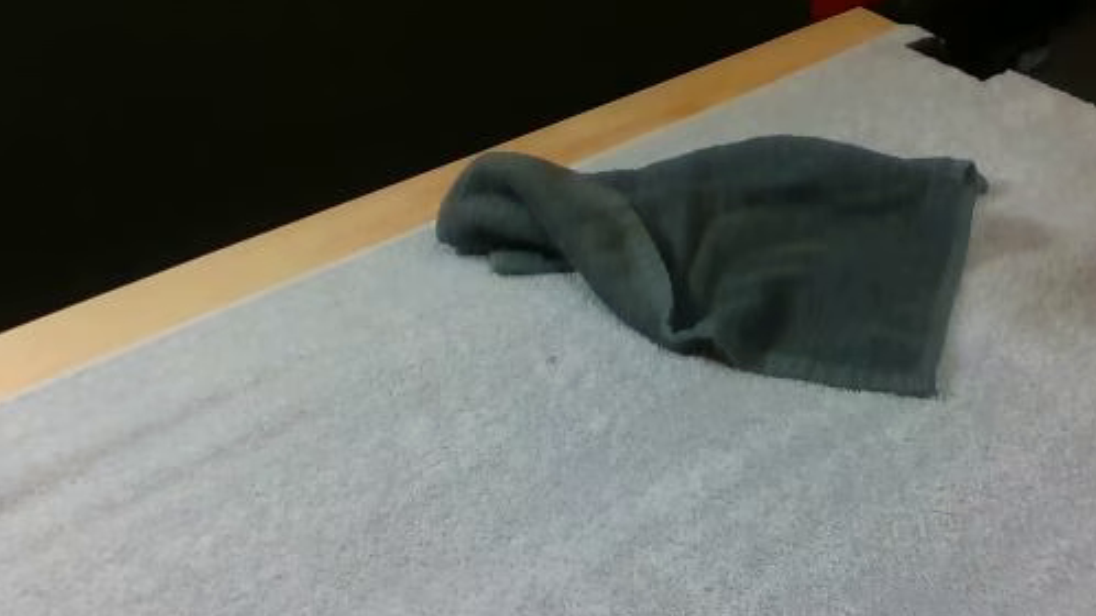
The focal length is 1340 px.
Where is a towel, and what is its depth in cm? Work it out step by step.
Position in the image: (786, 256)
Opposite edges: (442, 204), (956, 281)
Apparent size = √((956 - 442)² + (281 - 204)²) = 520 px
Physical size ≈ 27.1 cm
Depth = focal length · physical size / apparent size = 1340 · 27.1 / 520 = 69.8 cm
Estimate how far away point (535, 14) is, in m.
1.114
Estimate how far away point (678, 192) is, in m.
0.716
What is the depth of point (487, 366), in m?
0.625
